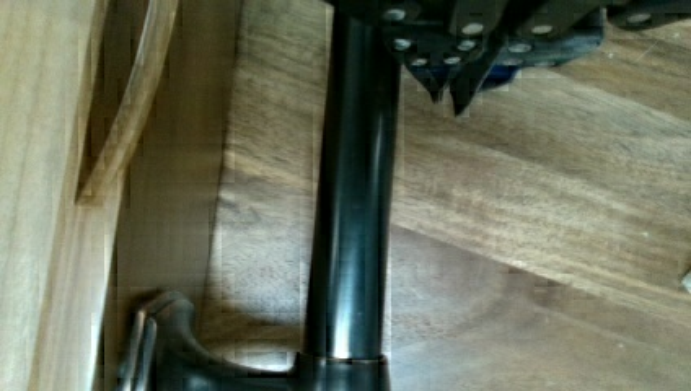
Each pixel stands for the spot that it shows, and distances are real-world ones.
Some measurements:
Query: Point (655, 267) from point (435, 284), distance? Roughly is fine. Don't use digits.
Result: Ninety-five millimetres.
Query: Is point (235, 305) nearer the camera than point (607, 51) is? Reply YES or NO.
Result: YES.
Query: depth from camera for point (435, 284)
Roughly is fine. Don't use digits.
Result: Two hundred four millimetres.
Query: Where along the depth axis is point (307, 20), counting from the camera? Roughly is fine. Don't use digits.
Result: Two hundred fifteen millimetres.
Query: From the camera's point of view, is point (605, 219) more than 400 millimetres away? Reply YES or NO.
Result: NO.
